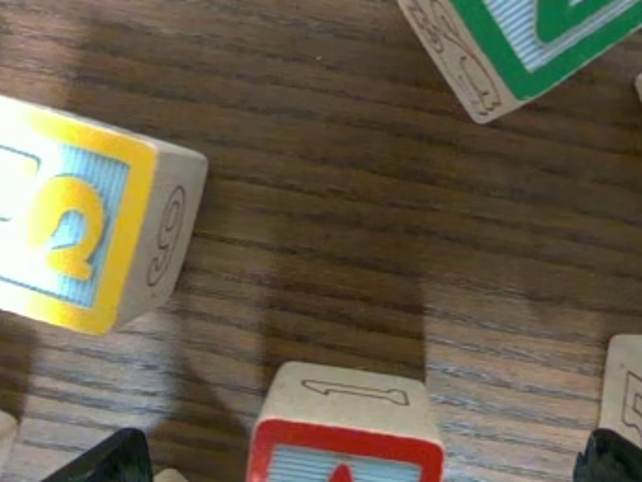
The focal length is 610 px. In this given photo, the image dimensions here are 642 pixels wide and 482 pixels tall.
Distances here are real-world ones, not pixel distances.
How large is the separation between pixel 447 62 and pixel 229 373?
7.2 cm

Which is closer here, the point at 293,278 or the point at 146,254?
the point at 146,254

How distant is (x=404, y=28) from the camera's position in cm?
11.4

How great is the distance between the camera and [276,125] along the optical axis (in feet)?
0.383

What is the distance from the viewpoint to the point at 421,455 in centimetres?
9.0

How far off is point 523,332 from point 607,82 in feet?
0.166

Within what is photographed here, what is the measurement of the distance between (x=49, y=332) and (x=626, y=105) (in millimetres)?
121

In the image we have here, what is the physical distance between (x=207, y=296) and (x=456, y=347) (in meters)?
0.050

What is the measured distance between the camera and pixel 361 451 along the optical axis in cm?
9.0

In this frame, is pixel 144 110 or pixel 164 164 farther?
pixel 144 110

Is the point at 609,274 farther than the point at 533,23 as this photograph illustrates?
Yes

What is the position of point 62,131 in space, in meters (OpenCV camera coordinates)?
(-0.037, -0.016, 0.088)

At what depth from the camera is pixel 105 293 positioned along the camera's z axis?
90 millimetres

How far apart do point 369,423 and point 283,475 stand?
0.049ft

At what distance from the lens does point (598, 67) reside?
112 mm

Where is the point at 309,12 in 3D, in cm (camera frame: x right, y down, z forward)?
(-0.2, -4.3, 11.5)

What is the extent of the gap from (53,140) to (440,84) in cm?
6.8

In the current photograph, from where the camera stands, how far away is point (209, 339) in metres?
0.121

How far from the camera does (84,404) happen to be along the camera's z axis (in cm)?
12.4

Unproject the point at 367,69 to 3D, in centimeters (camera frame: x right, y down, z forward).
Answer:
(0.9, -3.2, 11.5)

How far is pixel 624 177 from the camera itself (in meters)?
0.114
